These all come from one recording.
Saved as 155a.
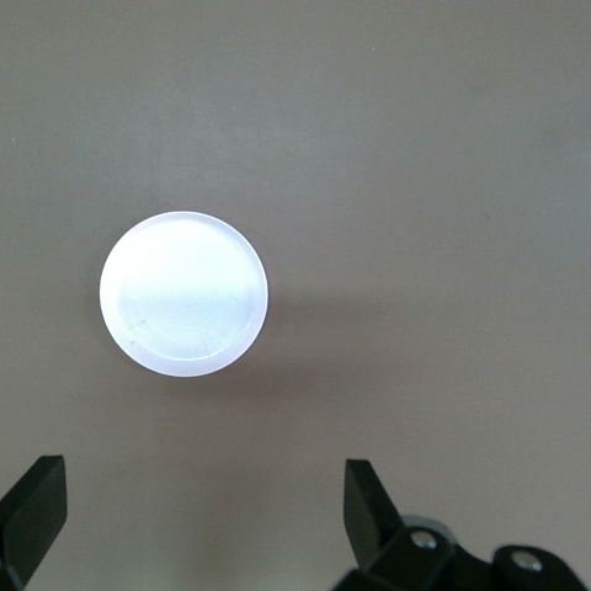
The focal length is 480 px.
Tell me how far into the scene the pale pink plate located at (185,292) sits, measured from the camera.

53.3 cm

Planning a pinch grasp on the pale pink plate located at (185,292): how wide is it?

18.4 cm

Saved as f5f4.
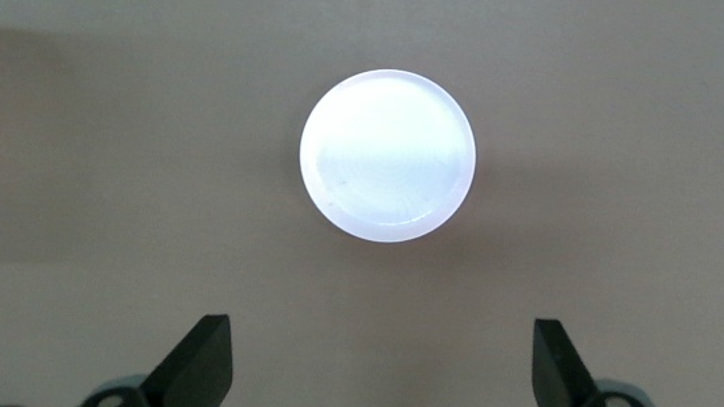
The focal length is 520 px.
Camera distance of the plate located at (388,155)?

55.3 cm

